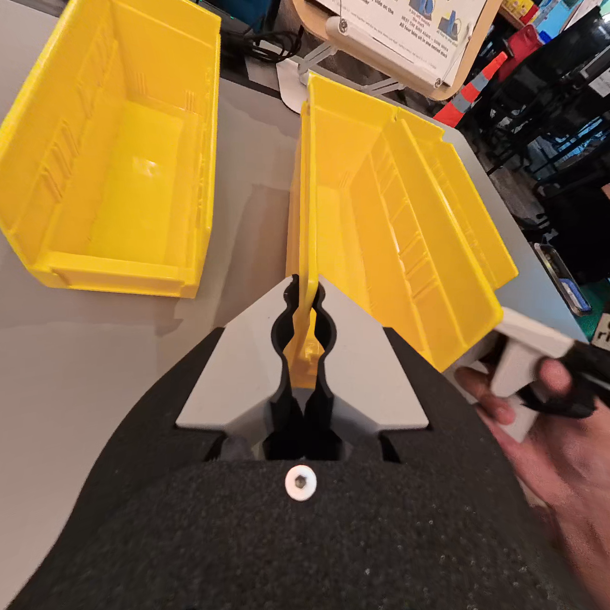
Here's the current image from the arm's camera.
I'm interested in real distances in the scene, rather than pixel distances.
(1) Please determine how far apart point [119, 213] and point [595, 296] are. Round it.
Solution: ~2.67 meters
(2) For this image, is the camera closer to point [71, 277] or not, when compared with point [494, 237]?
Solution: yes
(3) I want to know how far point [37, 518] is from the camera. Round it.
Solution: ~0.15 meters
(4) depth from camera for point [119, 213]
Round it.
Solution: ~0.24 meters
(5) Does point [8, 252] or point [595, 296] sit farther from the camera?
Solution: point [595, 296]
